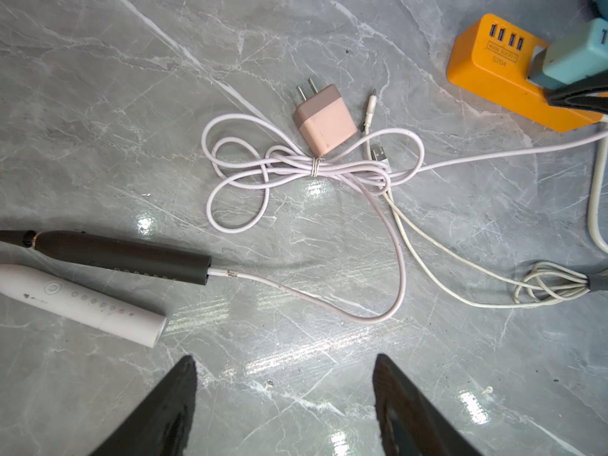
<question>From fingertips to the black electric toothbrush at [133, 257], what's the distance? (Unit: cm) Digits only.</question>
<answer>17.1</answer>
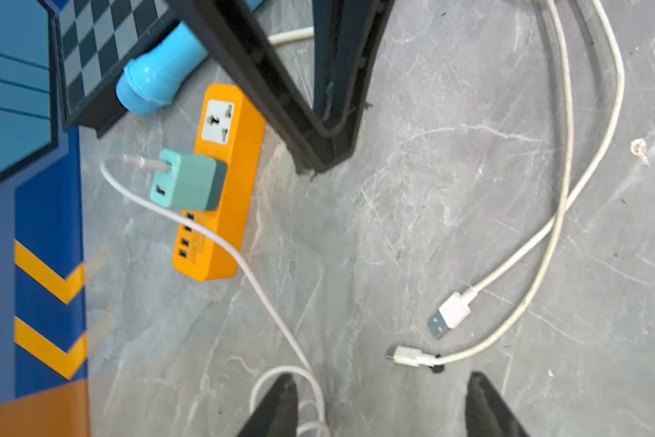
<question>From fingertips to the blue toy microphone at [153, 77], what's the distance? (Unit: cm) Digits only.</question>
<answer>38.5</answer>
